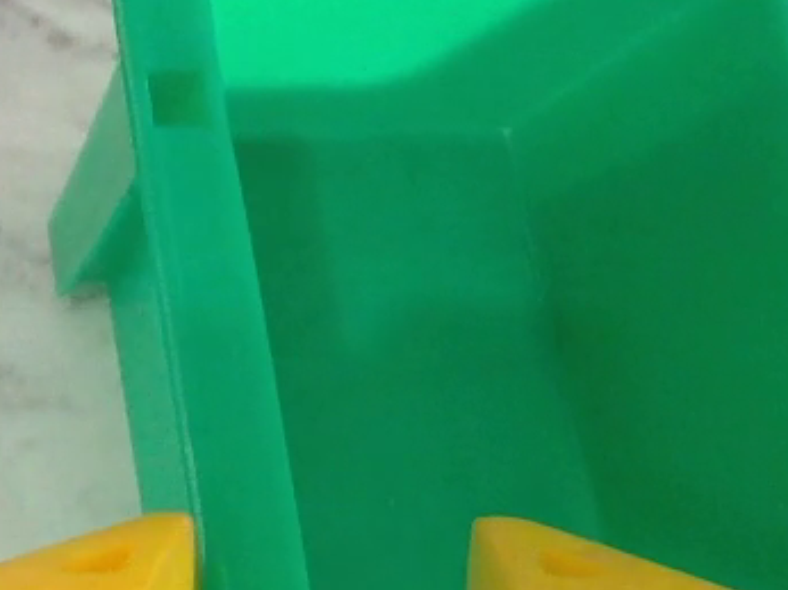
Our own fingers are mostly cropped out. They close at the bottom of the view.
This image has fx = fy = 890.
1. What's the horizontal offset of the green bin at x=171, y=313 from the tool tip in this view (centimeters)? Leave out the unit. Use signs: + is right.
-1.8
2. How far must I push the gripper forward so the fingertips line up with the green bin at x=171, y=313 (centimeters)? Leave out the unit.
1.3
